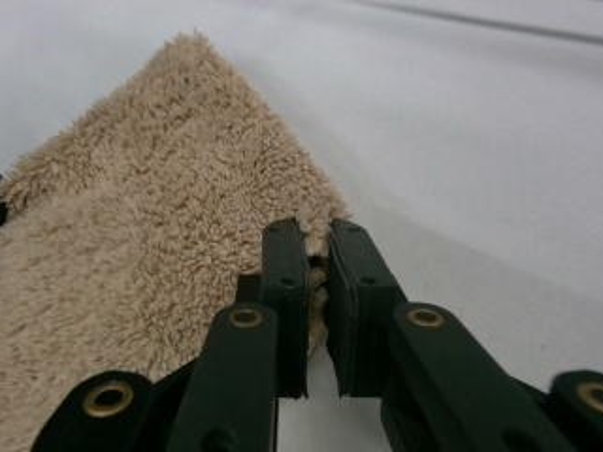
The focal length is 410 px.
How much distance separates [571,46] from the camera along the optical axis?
0.139 meters

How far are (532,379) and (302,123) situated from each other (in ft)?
0.351

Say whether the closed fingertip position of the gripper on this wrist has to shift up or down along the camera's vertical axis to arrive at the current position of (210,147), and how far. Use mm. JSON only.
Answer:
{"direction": "up", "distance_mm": 33}

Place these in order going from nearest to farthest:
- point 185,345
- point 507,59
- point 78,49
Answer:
1. point 185,345
2. point 507,59
3. point 78,49

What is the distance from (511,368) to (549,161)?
2.41 inches

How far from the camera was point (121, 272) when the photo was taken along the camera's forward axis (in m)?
0.117

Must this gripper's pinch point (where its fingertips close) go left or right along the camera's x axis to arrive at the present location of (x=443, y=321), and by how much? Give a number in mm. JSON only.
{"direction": "right", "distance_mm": 21}

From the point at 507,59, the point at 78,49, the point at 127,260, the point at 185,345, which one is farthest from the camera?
the point at 78,49

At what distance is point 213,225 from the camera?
0.115m

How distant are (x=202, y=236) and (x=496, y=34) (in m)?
0.125

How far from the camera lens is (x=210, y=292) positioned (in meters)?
0.102

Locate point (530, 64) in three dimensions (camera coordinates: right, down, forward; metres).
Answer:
(0.076, -0.053, 0.140)

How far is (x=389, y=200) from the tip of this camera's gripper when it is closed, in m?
0.034

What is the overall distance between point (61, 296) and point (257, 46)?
0.428ft

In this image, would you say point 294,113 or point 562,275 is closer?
point 562,275

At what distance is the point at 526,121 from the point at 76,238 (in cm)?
15.1

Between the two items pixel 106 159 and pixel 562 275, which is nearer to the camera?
pixel 562 275

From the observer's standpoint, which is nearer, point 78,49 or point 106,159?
point 106,159

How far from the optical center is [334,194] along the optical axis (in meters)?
0.118

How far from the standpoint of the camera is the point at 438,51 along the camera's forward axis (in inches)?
6.00

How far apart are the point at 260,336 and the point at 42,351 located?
8.4 centimetres

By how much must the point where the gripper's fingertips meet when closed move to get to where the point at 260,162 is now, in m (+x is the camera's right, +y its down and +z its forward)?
(-0.014, -0.026, 0.012)

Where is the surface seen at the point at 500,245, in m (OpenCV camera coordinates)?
(0.054, 0.005, 0.115)

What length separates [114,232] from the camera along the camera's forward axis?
0.421 feet

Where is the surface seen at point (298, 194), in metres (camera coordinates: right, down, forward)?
(-0.001, -0.008, 0.111)

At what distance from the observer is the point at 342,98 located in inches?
6.07

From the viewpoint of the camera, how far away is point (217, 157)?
134mm
